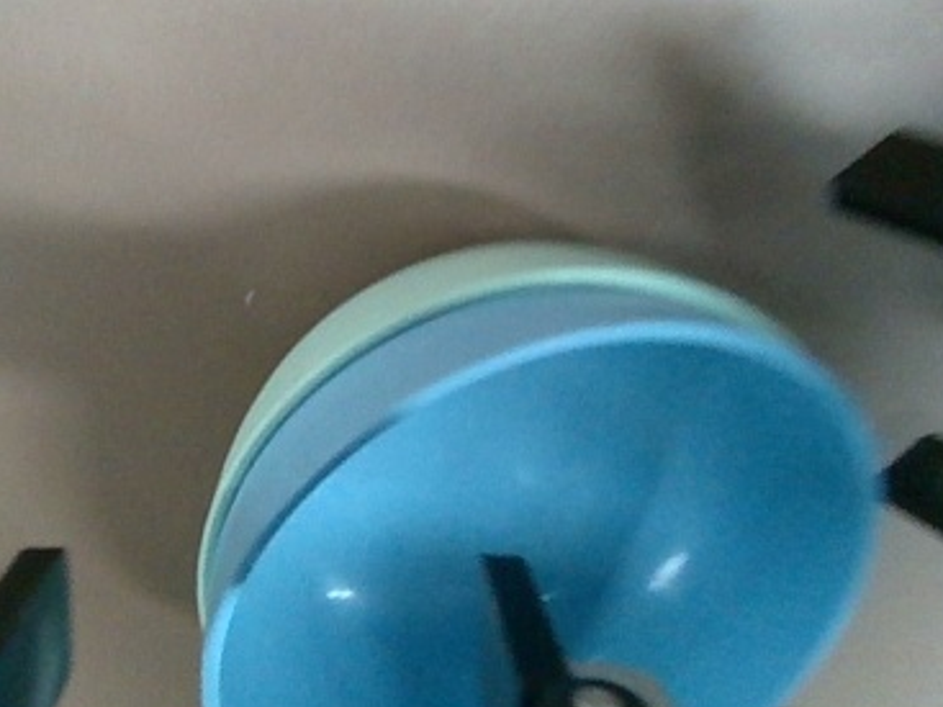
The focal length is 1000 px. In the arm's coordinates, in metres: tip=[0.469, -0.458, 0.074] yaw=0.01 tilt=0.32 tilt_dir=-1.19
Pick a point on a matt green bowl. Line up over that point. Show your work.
Matt green bowl: at (319, 350)
Going straight down, the gripper lands at: (251, 397)
Offset right in the image ≈ 0.012 m
Offset up in the image ≈ 0.032 m
Image right, in the arm's axes = (cos(yaw), sin(yaw)) = (cos(0.01), sin(0.01)) = (1.000, 0.010)
Image up, in the arm's axes = (-sin(yaw), cos(yaw)) = (-0.010, 1.000)
Move = offset right × image right + offset up × image up = 0.012 × (1.000, 0.010) + 0.032 × (-0.010, 1.000) = (0.012, 0.032) m
Target = tip + move = (0.469, -0.458) + (0.012, 0.032) = (0.481, -0.426) m
Distance to move = √(0.012² + 0.032²) = 0.034 m
Lined up already (within 0.02 m)? 0.034 ≥ 0.02, so no
